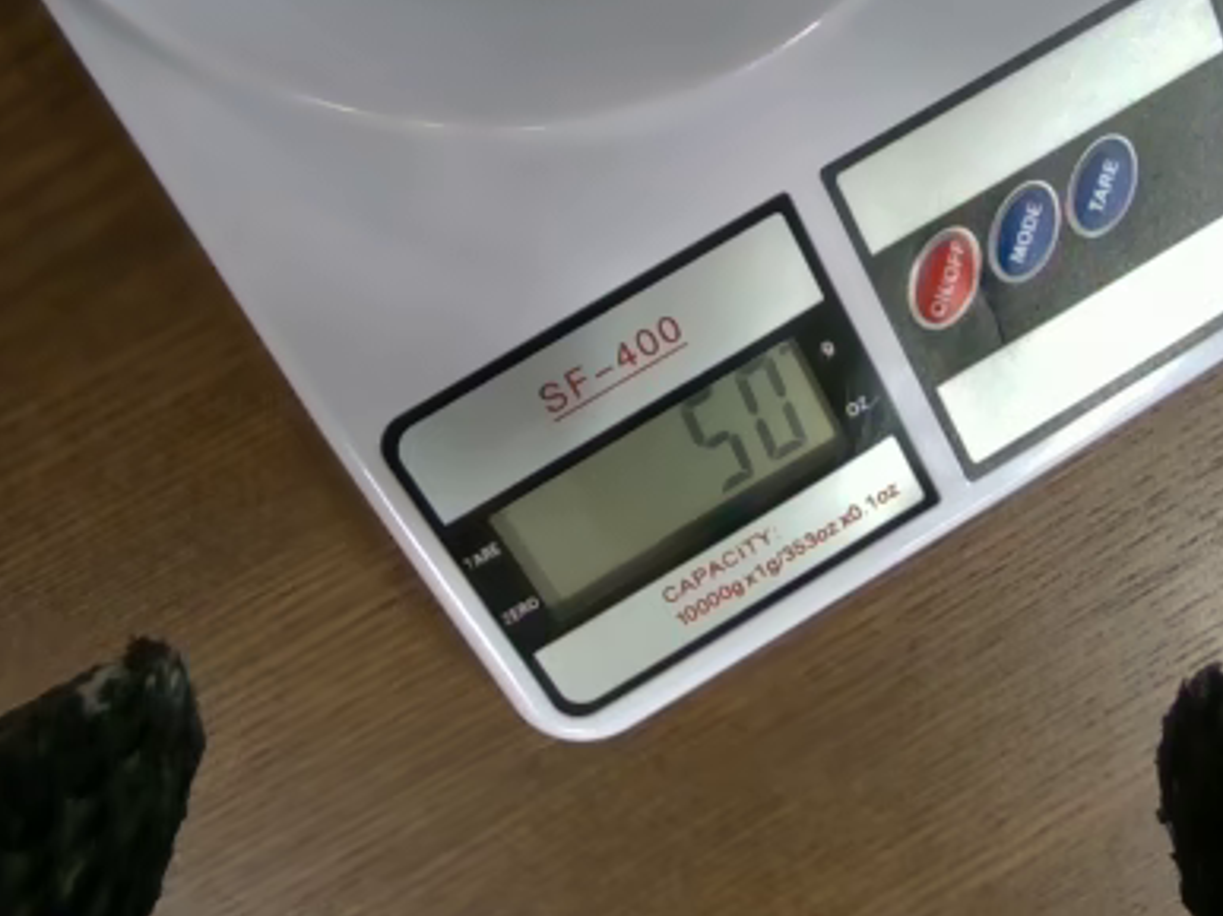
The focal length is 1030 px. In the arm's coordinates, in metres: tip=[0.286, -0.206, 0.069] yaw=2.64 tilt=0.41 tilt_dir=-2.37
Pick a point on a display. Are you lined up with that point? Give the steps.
Display: pixel (720, 451)
Going straight down, the gripper lands at: (641, 552)
Offset right in the picture ≈ 0.012 m
Offset up in the picture ≈ 0.015 m
Picture right, in the arm's axes = (cos(yaw), sin(yaw)) = (cos(2.64), sin(2.64)) = (-0.877, 0.481)
Picture up, in the arm's axes = (-sin(yaw), cos(yaw)) = (-0.481, -0.877)
Move = offset right × picture right + offset up × picture up = 0.012 × (-0.877, 0.481) + 0.015 × (-0.481, -0.877) = (-0.018, -0.007) m
Target = tip + move = (0.286, -0.206) + (-0.018, -0.007) = (0.268, -0.213) m
Distance to move = √((-0.018)² + (-0.007)²) = 0.019 m
Lined up (within 0.02 m)? 0.019 < 0.02, so yes
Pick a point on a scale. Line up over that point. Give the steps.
Scale: pixel (730, 226)
Going straight down, the gripper lands at: (641, 552)
Offset right in the picture ≈ 0.012 m
Offset up in the picture ≈ 0.049 m
Picture right, in the arm's axes = (cos(yaw), sin(yaw)) = (cos(2.64), sin(2.64)) = (-0.877, 0.481)
Picture up, in the arm's axes = (-sin(yaw), cos(yaw)) = (-0.481, -0.877)
Move = offset right × picture right + offset up × picture up = 0.012 × (-0.877, 0.481) + 0.049 × (-0.481, -0.877) = (-0.034, -0.037) m
Target = tip + move = (0.286, -0.206) + (-0.034, -0.037) = (0.252, -0.243) m
Distance to move = √((-0.034)² + (-0.037)²) = 0.050 m
Already lined up (within 0.02 m)? 0.050 ≥ 0.02, so no
